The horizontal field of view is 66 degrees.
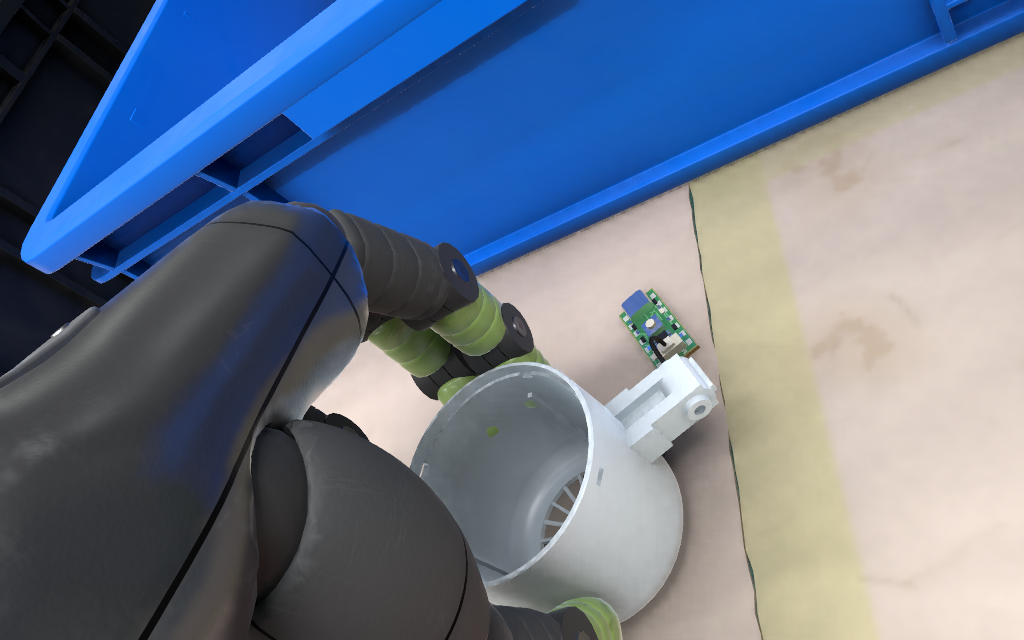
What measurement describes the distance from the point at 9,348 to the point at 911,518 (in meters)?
0.444

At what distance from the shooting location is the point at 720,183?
0.247m

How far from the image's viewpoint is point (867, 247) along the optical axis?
203mm

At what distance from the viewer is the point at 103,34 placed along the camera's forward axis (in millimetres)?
533

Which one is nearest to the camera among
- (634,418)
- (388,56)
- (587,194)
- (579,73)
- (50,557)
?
(50,557)

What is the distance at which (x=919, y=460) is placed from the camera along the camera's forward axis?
16.9cm

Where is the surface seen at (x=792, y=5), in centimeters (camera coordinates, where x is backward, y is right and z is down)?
(-20.7, 7.4, -8.3)

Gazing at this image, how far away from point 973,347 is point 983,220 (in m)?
0.034

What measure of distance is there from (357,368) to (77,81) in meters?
0.346

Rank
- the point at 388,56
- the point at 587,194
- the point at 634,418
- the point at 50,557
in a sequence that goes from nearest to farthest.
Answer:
the point at 50,557
the point at 634,418
the point at 388,56
the point at 587,194

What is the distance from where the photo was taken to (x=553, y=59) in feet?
0.734

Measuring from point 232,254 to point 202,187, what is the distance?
0.562ft

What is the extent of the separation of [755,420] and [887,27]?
113mm

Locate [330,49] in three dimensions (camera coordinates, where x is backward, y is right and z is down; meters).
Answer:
(-0.206, -0.048, -0.071)

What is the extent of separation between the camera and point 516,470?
0.219m

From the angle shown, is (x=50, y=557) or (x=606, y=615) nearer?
(x=50, y=557)

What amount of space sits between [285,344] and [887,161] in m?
0.176

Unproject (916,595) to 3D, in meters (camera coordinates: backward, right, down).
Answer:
(-0.156, 0.081, 0.055)

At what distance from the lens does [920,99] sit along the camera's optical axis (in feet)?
0.709

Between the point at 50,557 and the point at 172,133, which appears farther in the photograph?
the point at 172,133

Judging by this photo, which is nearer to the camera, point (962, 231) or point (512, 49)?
point (962, 231)

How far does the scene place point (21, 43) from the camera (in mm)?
490

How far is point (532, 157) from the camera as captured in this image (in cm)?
25.5
